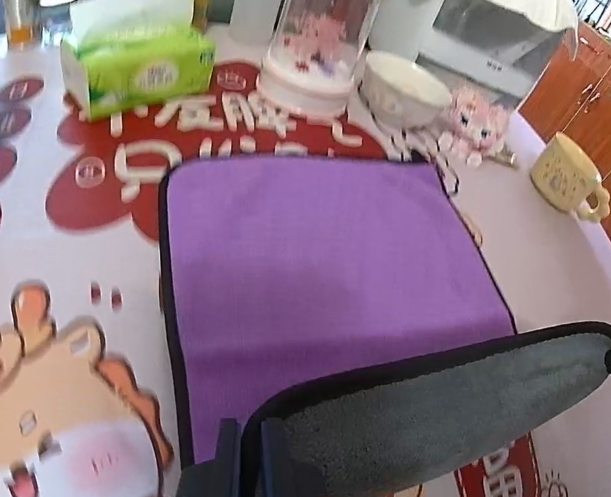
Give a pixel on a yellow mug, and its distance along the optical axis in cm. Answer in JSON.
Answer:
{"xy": [565, 179], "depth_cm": 48.3}

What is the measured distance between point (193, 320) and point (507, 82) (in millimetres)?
576

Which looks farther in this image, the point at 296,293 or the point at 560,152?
the point at 560,152

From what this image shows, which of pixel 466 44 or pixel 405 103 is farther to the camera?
pixel 466 44

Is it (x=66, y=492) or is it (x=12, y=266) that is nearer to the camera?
(x=66, y=492)

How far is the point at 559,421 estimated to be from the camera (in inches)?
11.44

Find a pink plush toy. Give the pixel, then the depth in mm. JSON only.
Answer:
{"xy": [476, 123], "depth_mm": 451}

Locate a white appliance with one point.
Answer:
[476,8]

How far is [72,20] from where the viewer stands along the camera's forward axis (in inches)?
11.21

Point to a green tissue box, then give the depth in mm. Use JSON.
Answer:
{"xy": [140, 64], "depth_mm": 319}

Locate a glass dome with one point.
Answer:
(314, 41)

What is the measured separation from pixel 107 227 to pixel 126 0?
0.748 feet

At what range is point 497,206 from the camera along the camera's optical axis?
0.450m

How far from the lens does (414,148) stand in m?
0.457

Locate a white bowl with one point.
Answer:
[403,87]

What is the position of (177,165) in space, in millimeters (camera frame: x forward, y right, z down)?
(313, -100, -69)

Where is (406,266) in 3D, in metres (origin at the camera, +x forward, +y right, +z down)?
(0.322, 0.082, 0.013)

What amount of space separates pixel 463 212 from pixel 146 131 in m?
0.323

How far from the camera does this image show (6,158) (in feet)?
0.905

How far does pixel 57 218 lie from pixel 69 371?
0.398 ft

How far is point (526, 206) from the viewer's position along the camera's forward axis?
0.485 meters

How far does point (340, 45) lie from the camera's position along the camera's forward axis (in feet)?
1.293

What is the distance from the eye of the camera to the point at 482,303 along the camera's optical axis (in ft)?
1.083
